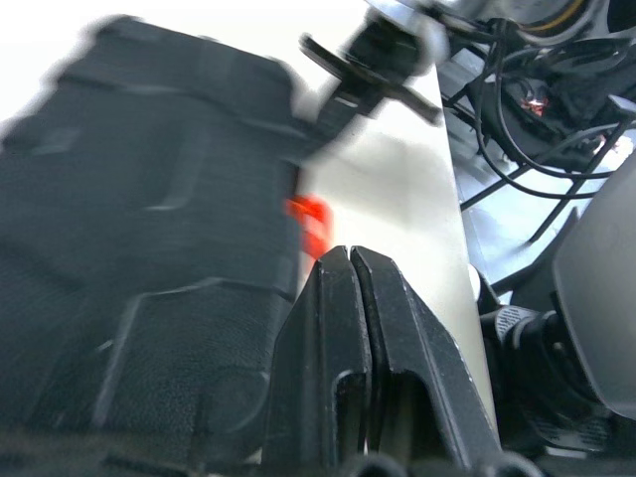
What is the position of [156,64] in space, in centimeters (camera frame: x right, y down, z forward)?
(-11.1, -12.1, 26.7)

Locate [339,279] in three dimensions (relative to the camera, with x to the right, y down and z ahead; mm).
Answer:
(4, 7, 73)

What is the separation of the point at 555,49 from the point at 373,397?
1.110 feet

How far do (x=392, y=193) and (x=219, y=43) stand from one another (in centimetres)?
18.2

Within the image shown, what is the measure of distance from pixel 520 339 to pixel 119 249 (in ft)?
0.89

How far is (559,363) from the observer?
262mm

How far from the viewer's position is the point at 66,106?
0.22 meters

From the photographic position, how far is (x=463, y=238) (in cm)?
30.1

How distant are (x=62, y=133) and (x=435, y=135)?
29.9 centimetres

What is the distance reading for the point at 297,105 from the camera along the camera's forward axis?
0.30 m

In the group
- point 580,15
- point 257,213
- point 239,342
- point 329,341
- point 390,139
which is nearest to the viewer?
point 329,341

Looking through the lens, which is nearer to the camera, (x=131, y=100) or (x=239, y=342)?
(x=239, y=342)

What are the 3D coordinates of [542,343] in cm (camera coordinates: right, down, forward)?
(15.8, 7.3, 27.3)

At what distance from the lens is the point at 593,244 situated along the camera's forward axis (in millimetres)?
238

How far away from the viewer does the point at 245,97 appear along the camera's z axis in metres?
0.28

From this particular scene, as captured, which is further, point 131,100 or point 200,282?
point 131,100

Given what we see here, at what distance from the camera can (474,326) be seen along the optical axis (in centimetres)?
26.8

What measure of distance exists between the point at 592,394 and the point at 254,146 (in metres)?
0.27

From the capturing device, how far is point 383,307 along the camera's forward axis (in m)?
0.07

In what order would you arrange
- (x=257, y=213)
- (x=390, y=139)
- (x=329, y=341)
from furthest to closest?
1. (x=390, y=139)
2. (x=257, y=213)
3. (x=329, y=341)

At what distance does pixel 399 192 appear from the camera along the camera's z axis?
0.30m

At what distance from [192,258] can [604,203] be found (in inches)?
9.45

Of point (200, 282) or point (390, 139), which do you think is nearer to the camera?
point (200, 282)
